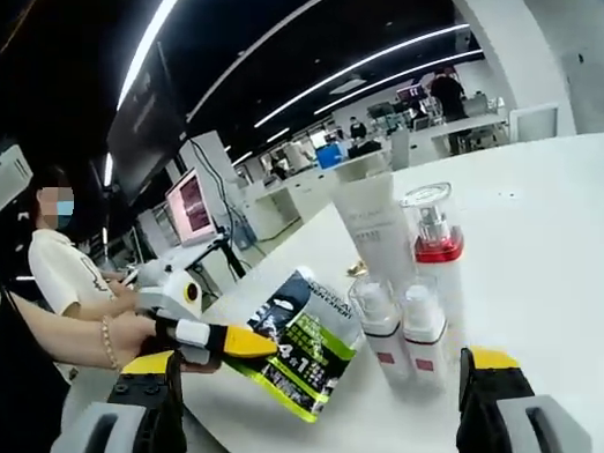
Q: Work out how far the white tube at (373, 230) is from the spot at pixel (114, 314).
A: 299 millimeters.
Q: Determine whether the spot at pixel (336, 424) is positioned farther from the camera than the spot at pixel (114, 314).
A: No.
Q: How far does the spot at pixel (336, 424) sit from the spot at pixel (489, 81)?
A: 6028 millimeters.
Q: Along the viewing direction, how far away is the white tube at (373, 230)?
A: 197 millimeters.
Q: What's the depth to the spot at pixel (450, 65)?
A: 3686 millimeters.
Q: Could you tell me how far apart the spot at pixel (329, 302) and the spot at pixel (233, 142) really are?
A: 5462 millimeters.
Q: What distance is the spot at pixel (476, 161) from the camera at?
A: 705 millimeters.
